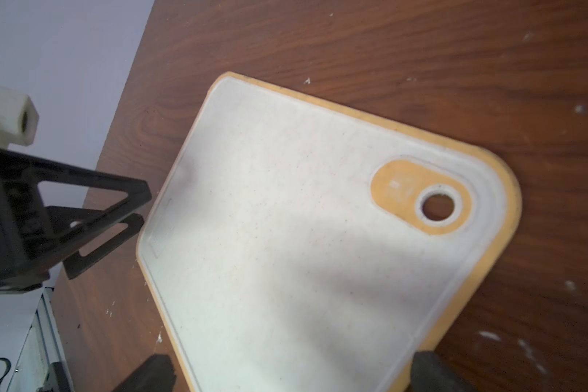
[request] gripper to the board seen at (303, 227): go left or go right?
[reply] From what I can see, right.
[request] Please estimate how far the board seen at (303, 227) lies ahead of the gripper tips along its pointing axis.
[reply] 0.067 m from the fingertips.
